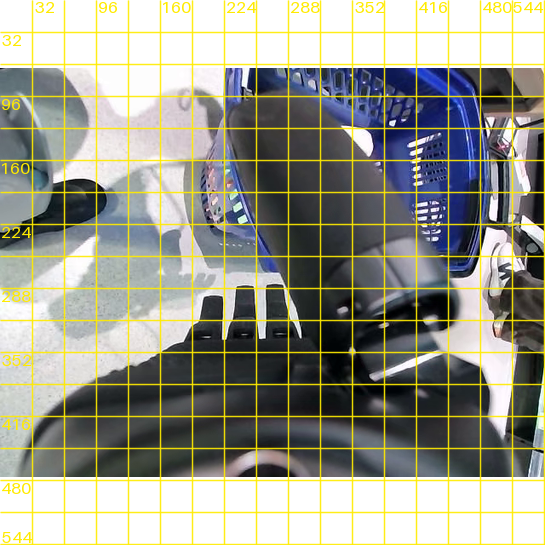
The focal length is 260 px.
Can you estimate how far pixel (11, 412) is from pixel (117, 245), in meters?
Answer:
About 0.314 m apart.
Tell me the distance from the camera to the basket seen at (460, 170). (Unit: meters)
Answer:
I'd estimate 0.460 m.
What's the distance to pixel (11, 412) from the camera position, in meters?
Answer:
I'd say 0.402 m.
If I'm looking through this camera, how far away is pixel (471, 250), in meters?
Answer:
I'd estimate 0.418 m.
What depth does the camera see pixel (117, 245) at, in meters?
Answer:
0.466 m, roughly.
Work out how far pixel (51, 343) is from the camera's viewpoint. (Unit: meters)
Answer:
0.426 m from the camera.
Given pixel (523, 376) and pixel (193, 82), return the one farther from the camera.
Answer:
It would be pixel (523, 376).
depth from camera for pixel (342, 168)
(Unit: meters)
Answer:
About 0.065 m from the camera.
